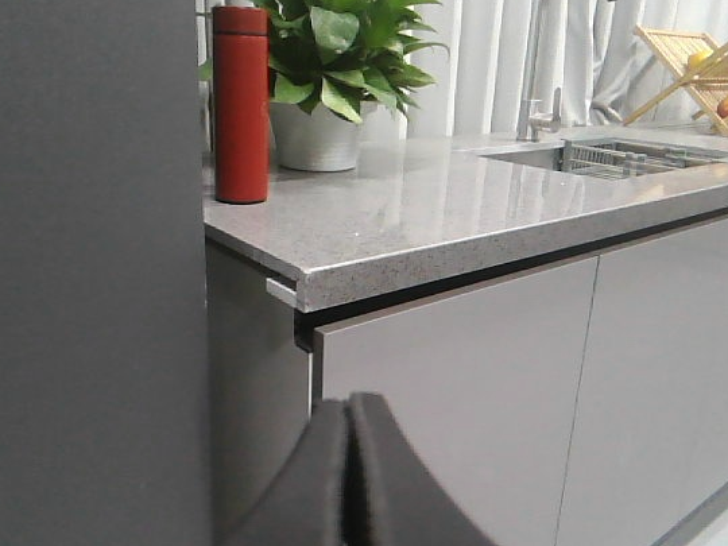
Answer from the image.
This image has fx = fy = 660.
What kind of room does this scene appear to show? A kitchen
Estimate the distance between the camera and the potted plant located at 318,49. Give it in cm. around 110.3 cm
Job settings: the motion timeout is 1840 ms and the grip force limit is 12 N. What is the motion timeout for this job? 1840 ms
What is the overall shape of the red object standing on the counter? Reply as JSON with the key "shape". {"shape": "cylinder"}
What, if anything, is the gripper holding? The gripper isn't holding anything.
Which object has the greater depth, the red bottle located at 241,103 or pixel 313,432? the red bottle located at 241,103
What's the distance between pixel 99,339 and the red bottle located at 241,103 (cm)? around 42.8 cm
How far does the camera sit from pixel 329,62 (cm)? around 112.3 cm
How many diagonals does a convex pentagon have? Five diagonals
